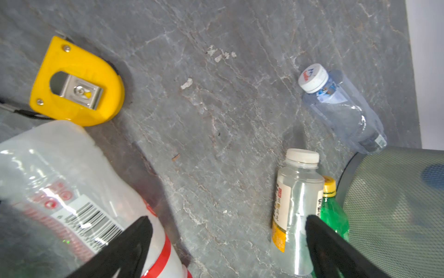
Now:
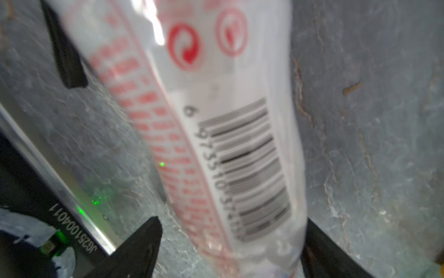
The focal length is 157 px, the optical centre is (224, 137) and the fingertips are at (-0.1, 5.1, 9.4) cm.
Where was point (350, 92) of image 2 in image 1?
[176, 159]
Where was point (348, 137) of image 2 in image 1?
[185, 179]
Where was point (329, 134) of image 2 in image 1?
[174, 181]
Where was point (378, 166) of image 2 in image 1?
[209, 188]
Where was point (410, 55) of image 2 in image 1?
[197, 137]
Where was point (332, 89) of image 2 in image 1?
[166, 160]
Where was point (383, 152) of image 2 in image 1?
[207, 181]
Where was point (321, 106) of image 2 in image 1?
[163, 169]
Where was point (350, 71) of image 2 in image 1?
[171, 150]
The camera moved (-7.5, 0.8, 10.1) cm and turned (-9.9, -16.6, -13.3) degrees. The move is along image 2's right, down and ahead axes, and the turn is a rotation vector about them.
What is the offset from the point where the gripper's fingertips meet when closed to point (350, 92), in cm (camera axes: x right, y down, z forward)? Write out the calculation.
Same point in image 1: (176, 159)
Lens distortion: small
Without the rotation = (176, 159) rotated by (9.9, 16.6, 13.3) degrees = (222, 126)
Shift in x = 222 - 350 = -128 px
Pixels from centre = 222 - 224 = -2 px
Depth = (focal length * move right - pixels from centre * move ahead) / shift = (157 * (-7.5) - (-2) * 10.1) / (-128) = (-1177.5 - (-20.2)) / (-128) = -1157.3 / (-128) = 9.0 cm
Right of the camera: about 7.3 cm
Down from the camera: about -2.4 cm
From the fingertips = (right, down, depth) - fingertips = (7.3, -2.4, 9.0) - (-0.1, 5.1, 9.4) = (7.4, -7.5, -0.4) cm
Would closing now pinch that exact spot? no
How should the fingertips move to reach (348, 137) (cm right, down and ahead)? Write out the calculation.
Same point in image 1: (185, 179)
Lens distortion: small
Without the rotation = (185, 179) rotated by (9.9, 16.6, 13.3) degrees = (226, 146)
Shift in x = 226 - 348 = -122 px
Pixels from centre = 226 - 224 = 2 px
Depth = (focal length * move right - pixels from centre * move ahead) / shift = (157 * (-7.5) - 2 * 10.1) / (-122) = (-1177.5 - 20.2) / (-122) = -1197.7 / (-122) = 9.8 cm
Right of the camera = (x - centre x) * depth / focal length = (348 - 224) * 9.8 / 157 = 7.7 cm
Down from the camera = (y - centre y) * depth / focal length = (137 - 137) * 9.8 / 157 = 0.0 cm
From the fingertips = (right, down, depth) - fingertips = (7.7, 0.0, 9.8) - (-0.1, 5.1, 9.4) = (7.8, -5.1, 0.4) cm
Would closing now pinch that exact spot? no
